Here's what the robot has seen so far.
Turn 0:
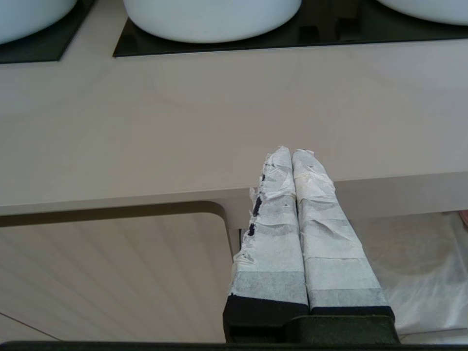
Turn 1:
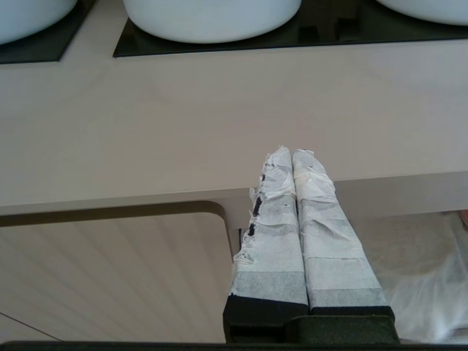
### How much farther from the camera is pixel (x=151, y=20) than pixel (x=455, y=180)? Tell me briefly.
18.3 cm behind.

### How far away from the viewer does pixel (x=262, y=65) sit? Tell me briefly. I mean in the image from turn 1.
Estimated at 47.5 cm.

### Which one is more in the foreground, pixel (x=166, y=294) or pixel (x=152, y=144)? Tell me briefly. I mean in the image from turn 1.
Should be pixel (x=152, y=144).

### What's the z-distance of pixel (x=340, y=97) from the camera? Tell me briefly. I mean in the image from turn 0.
The camera is 41.3 cm from pixel (x=340, y=97).

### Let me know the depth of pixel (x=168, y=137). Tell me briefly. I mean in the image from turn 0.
About 39.0 cm.

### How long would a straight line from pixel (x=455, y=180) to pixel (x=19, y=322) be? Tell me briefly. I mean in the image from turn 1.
69.4 cm or so.

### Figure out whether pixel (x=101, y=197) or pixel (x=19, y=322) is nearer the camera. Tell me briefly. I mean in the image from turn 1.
Looks like pixel (x=101, y=197).

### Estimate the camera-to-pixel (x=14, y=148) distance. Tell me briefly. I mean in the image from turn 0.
Around 40.1 cm.

